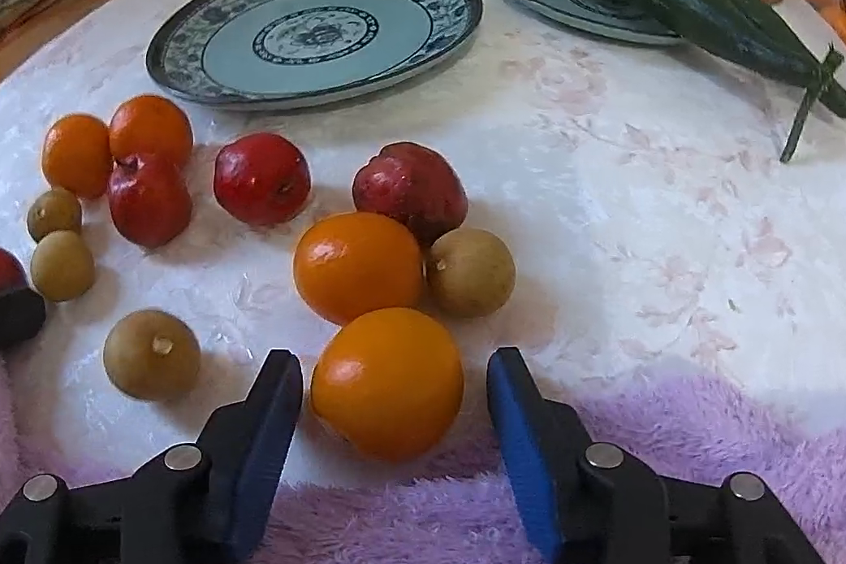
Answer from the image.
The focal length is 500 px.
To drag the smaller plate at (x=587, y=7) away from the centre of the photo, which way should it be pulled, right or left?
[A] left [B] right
[B] right
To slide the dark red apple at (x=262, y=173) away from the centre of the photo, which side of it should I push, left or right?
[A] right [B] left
[A] right
